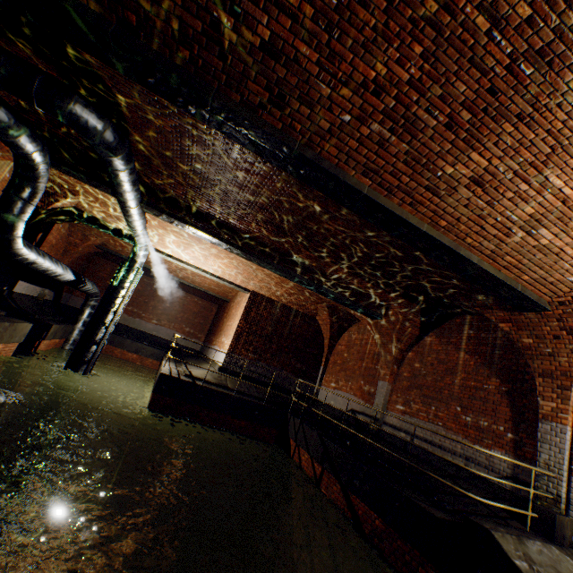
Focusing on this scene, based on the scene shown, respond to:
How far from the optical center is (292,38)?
307 cm

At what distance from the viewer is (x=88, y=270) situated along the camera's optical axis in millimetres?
19938

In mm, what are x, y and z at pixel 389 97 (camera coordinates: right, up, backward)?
(1197, 2192, -3316)

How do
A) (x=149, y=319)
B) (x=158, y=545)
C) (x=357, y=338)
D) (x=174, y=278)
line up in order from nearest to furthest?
(x=158, y=545) → (x=357, y=338) → (x=174, y=278) → (x=149, y=319)

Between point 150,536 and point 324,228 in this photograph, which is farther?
point 150,536

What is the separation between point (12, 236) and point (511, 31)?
9329 mm

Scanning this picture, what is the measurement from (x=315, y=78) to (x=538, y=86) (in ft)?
7.39

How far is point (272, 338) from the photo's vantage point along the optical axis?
545 inches

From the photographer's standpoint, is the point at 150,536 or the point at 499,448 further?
the point at 150,536

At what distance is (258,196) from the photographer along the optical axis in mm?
6434

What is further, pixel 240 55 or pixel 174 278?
pixel 174 278

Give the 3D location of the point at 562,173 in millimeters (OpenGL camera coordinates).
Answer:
(3414, 1400, -3541)

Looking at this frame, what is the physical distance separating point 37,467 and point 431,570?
12.2 m

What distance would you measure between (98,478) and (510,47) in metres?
15.6

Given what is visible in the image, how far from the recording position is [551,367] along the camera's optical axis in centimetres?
603

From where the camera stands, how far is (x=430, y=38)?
2.75m

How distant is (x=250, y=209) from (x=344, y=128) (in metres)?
3.71

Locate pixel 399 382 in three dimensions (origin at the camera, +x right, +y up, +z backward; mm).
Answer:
(3925, -3336, -9930)

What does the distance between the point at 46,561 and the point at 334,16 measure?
1238 cm

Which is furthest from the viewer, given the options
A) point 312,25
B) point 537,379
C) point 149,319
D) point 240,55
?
point 149,319

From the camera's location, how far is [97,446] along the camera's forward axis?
13.8 meters

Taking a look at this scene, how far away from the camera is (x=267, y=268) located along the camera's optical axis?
941cm

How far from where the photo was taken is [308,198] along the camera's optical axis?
557 cm
